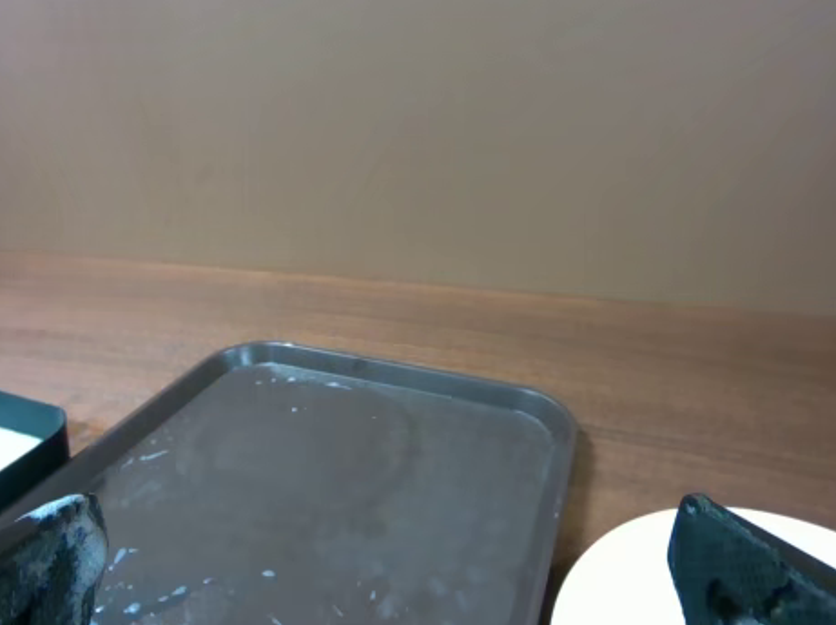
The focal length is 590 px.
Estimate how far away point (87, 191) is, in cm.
75.0
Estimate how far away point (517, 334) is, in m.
0.525
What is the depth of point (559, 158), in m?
0.555
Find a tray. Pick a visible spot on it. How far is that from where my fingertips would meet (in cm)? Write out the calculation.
Where the fingertips would meet: pixel (387, 521), depth ≈ 9.5 cm
Tray: pixel (327, 486), depth ≈ 36.1 cm
Ahead = object depth − fingertip depth = 36.1 − 9.5 = 26.6 cm
Right of the fingertips ≈ -3.7 cm
Down from the fingertips ≈ 7.6 cm
Distance = √(ahead² + right² + down²) = √(26.6² + (-3.7)² + 7.6²) = 27.9 cm
